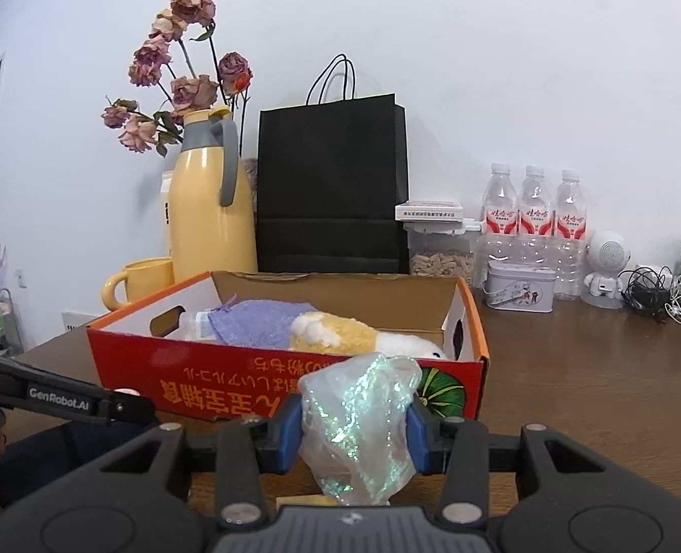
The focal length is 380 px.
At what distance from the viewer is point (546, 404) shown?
270mm

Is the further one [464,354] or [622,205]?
[622,205]

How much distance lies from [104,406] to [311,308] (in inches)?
10.93

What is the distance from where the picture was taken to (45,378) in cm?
14.6

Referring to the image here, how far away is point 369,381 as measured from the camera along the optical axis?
128 mm

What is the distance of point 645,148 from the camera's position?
1.632 feet

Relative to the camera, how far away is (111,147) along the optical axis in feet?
2.898

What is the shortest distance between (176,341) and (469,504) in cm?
24.0

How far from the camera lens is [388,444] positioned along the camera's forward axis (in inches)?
4.59

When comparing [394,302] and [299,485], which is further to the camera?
[394,302]

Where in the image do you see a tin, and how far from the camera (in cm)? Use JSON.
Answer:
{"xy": [520, 288], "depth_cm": 50.9}

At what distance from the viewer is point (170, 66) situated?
2.502 ft

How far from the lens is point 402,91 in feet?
2.077

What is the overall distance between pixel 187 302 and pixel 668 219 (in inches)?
32.30

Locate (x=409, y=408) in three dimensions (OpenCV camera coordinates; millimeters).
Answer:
(23, 44, 119)

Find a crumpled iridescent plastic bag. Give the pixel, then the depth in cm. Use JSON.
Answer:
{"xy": [358, 420], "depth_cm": 11.8}

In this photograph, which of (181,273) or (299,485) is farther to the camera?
(181,273)

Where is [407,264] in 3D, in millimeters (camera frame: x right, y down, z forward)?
(107, -21, 599)

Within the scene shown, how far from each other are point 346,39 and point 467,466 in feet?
2.521
